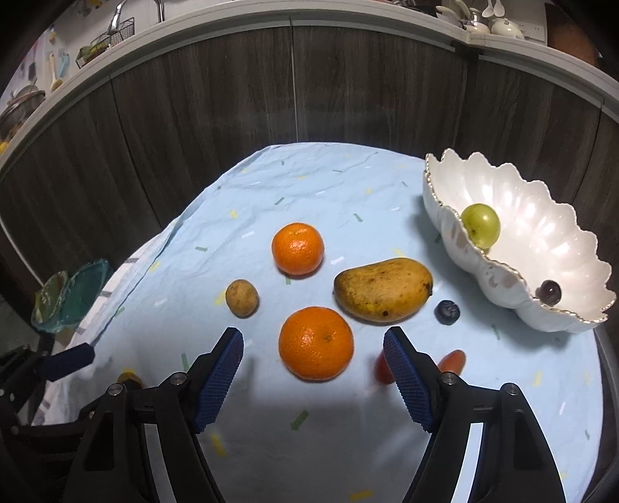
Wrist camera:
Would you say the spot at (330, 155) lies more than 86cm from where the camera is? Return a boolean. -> False
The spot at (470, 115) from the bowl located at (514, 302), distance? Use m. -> Estimated: 0.573m.
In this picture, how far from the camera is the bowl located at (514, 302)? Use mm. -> Close to 125mm.
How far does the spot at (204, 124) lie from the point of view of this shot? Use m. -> Depth: 0.400m.
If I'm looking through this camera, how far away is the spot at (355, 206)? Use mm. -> Approximately 275mm.
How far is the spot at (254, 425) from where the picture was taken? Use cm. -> Depth: 12.2cm.
